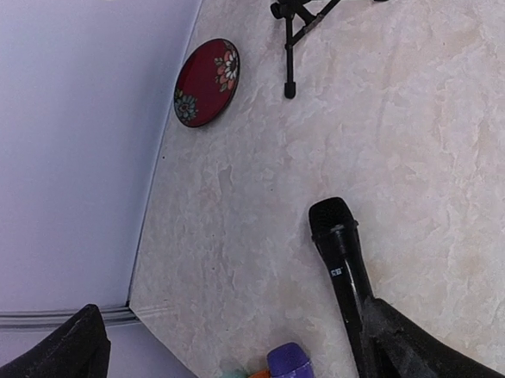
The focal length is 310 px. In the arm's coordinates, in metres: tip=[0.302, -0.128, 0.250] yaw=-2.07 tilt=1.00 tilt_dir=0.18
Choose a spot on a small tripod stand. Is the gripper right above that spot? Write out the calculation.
Small tripod stand: at (291, 1)
Where the gripper would land: (403, 263)
Error right in the picture ≈ -0.050 m
Error up in the picture ≈ 0.298 m
Picture right, in the arm's axes = (cos(yaw), sin(yaw)) = (cos(-2.07), sin(-2.07)) = (-0.479, -0.878)
Picture up, in the arm's axes = (-sin(yaw), cos(yaw)) = (0.878, -0.479)
Move = error right × picture right + error up × picture up = -0.050 × (-0.479, -0.878) + 0.298 × (0.878, -0.479) = (0.286, -0.099) m
New position = tip + move = (0.302, -0.128) + (0.286, -0.099) = (0.588, -0.227) m
Length of the move = √(0.286² + (-0.099)²) = 0.303 m
Lined up (within 0.02 m)? 0.303 ≥ 0.02, so no
